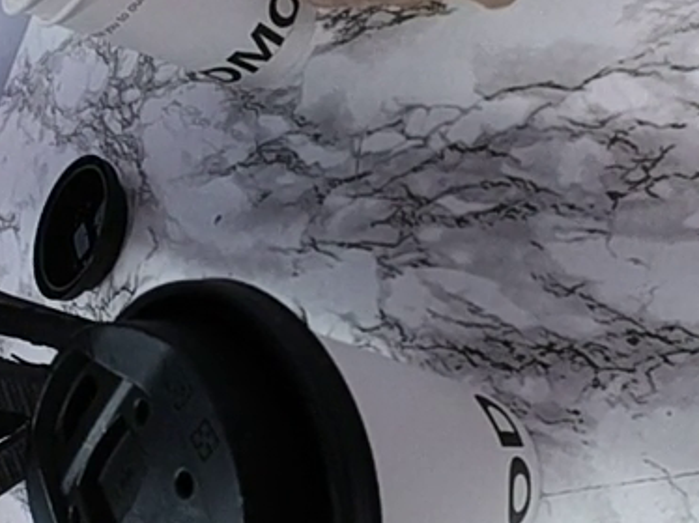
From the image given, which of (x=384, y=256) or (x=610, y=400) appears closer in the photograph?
(x=610, y=400)

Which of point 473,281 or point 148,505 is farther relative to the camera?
point 473,281

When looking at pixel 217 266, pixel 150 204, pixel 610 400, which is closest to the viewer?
pixel 610 400

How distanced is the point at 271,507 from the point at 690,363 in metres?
0.128

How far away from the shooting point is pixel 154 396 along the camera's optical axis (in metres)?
0.104

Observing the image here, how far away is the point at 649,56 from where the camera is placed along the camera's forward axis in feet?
0.610

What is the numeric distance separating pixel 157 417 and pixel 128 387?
1.1 cm

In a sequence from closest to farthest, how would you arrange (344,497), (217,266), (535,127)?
(344,497) < (535,127) < (217,266)

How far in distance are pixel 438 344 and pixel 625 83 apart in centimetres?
10.7

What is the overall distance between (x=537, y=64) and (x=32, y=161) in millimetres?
431

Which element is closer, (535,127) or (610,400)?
(610,400)

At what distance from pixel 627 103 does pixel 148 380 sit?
164 millimetres

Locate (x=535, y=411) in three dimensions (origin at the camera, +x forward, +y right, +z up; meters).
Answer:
(0.187, 0.056, -0.046)

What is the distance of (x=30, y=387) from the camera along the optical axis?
0.431 ft

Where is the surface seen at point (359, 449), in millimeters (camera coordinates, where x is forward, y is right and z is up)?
(97, 1, -29)

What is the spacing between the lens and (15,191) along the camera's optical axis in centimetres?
50.5

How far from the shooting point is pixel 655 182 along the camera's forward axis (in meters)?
0.178

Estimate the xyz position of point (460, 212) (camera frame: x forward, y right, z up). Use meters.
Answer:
(0.220, 0.038, 0.017)

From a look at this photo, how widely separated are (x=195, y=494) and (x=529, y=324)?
0.425ft

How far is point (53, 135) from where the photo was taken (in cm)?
47.4

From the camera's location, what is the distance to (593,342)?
0.592 feet

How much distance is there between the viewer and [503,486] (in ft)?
0.507

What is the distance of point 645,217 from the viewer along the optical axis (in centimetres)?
17.8
